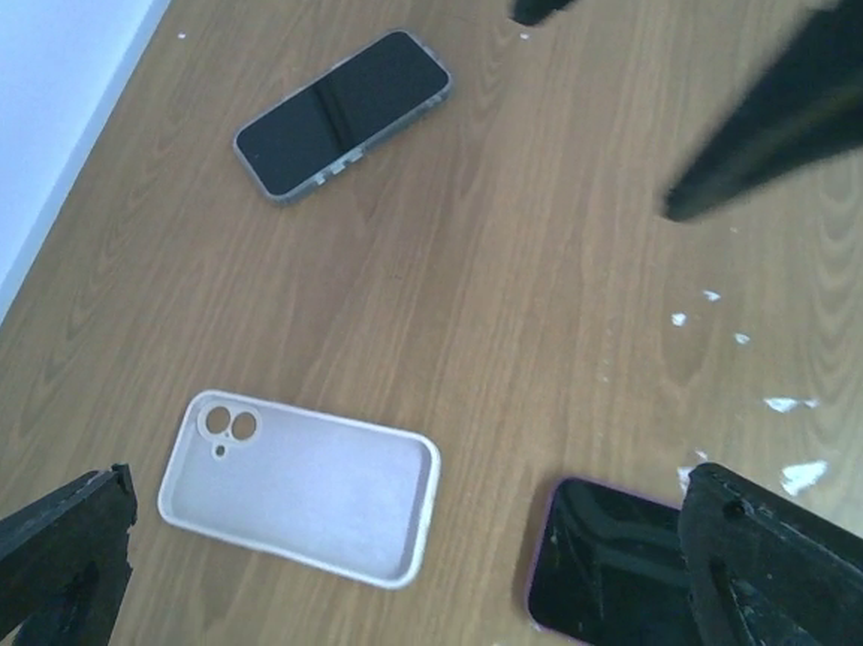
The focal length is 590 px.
Counting only the direction the gripper points, the white case seen at <329, 492> is ahead of the jaw tips by 16.6 cm.
With the gripper as reference, the white case seen at <329, 492> sits to the left.
